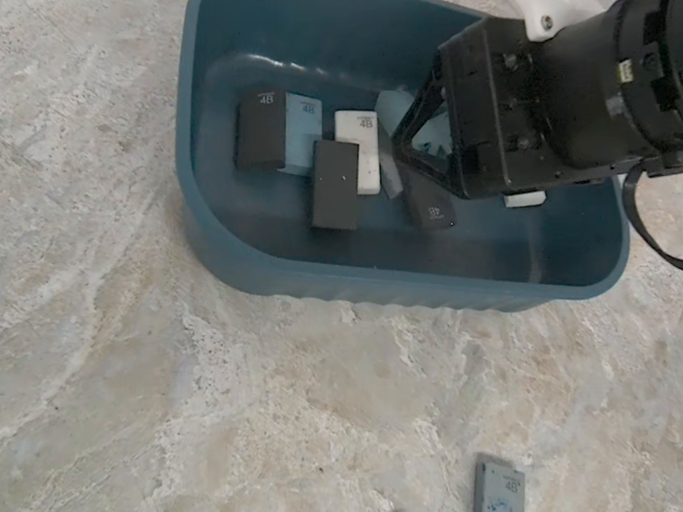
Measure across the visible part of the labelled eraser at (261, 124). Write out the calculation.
Physical size ≈ 4.4 cm
Edges: (261, 89), (261, 169)
Size in pixels = 169 − 89 = 80 px
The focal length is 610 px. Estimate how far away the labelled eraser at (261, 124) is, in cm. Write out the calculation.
Distance from the camera = focal length × physical size ÷ size in pixels = 610 × 4.4 ÷ 80 = 33.5 cm
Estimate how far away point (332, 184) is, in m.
0.325
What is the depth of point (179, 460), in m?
0.261
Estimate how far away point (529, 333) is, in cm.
36.3
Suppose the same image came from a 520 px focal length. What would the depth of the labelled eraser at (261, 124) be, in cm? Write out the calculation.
Distance from the camera = focal length × physical size ÷ size in pixels = 520 × 4.4 ÷ 80 = 28.6 cm
